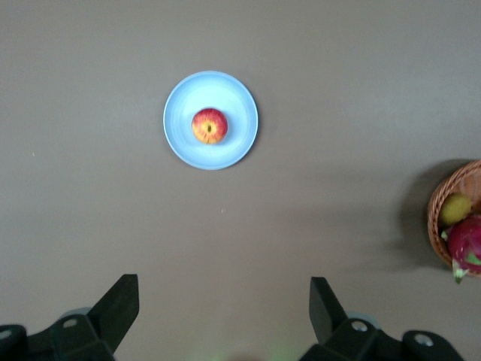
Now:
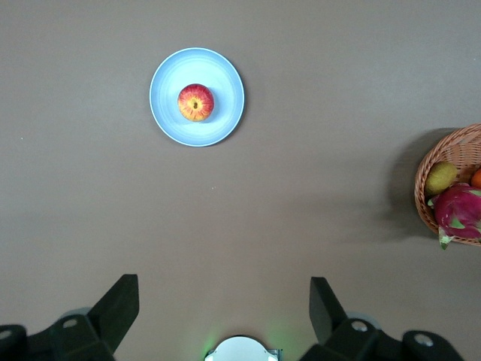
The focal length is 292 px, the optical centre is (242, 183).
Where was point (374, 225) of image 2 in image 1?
[385, 254]
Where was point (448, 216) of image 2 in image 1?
[463, 249]
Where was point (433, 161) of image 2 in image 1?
[447, 192]
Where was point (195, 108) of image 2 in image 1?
[208, 132]
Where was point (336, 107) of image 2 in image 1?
[349, 135]
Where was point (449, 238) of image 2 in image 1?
[464, 272]
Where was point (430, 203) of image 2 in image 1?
[443, 235]
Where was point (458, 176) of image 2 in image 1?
[472, 208]
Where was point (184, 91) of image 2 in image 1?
[199, 114]
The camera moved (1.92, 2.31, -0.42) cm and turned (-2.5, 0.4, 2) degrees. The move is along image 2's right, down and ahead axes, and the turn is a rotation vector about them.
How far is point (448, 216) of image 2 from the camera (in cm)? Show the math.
Same point in image 1: (463, 249)
Lens distortion: small
Without the rotation = (463, 249) rotated by (2.5, -0.4, -2) degrees = (460, 228)
Parallax in x = 460 − 448 = 12 px
Pixels from centre = 460 − 242 = 218 px
Depth = (focal length × move right − pixels from centre × move ahead) / parallax = (292 × 1.92 − 218 × (-0.42)) / 12 = (560.64 − (-91.56)) / 12 = 652.2 / 12 = 54.4 cm
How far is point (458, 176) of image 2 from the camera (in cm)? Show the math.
Same point in image 1: (472, 208)
Lens distortion: small
Without the rotation = (472, 208) rotated by (2.5, -0.4, -2) degrees = (469, 187)
Parallax in x = 469 − 458 = 11 px
Pixels from centre = 469 − 242 = 227 px
Depth = (focal length × move right − pixels from centre × move ahead) / parallax = (292 × 1.92 − 227 × (-0.42)) / 11 = (560.64 − (-95.34)) / 11 = 655.98 / 11 = 59.6 cm
